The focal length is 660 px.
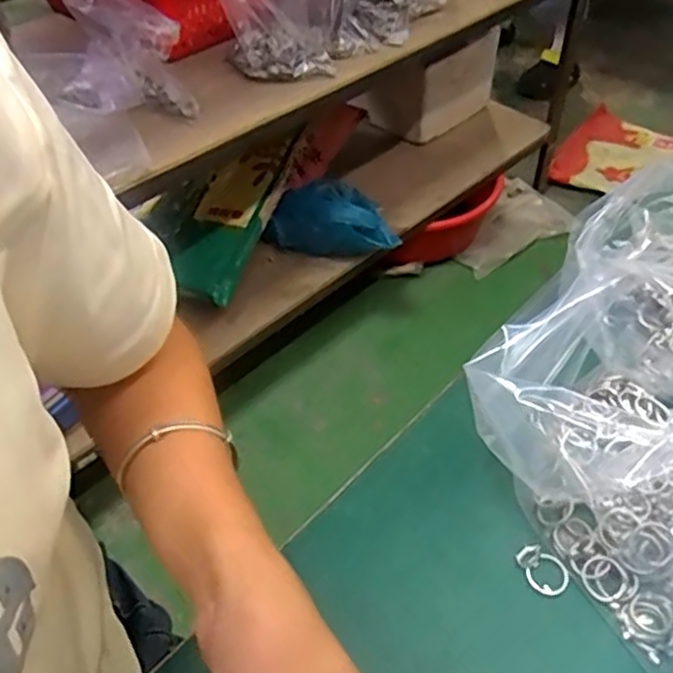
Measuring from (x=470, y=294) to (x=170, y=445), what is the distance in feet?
4.336

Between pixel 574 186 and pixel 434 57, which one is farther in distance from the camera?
pixel 574 186

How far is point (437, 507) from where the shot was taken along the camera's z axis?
15.24 inches

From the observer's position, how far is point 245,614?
251 mm

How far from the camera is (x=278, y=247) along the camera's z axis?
136.1 centimetres

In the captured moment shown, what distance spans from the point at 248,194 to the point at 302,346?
0.373 m

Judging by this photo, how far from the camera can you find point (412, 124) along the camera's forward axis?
5.294 feet

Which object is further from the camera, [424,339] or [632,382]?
[424,339]

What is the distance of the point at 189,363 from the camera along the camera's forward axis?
37.4 cm

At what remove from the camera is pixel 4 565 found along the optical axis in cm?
21.5

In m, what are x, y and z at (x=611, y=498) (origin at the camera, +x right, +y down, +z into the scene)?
(0.152, 0.089, 0.366)

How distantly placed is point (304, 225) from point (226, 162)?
206 mm

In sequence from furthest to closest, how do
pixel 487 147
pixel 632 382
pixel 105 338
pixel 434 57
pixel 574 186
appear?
1. pixel 574 186
2. pixel 487 147
3. pixel 434 57
4. pixel 632 382
5. pixel 105 338

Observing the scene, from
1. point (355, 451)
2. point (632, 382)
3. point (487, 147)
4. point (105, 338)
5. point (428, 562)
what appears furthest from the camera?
point (487, 147)

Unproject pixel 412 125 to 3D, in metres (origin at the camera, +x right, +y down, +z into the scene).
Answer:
(0.184, -0.513, 1.614)

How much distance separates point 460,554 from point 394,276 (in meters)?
1.273

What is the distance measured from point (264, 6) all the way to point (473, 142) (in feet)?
2.581

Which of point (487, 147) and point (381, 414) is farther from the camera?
point (487, 147)

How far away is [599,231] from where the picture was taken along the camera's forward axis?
1.564 ft

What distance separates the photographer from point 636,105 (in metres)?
2.260

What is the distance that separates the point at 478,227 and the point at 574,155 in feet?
1.532

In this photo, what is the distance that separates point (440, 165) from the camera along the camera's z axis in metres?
1.620

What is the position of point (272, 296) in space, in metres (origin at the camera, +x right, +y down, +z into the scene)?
(-0.127, -0.079, 1.307)
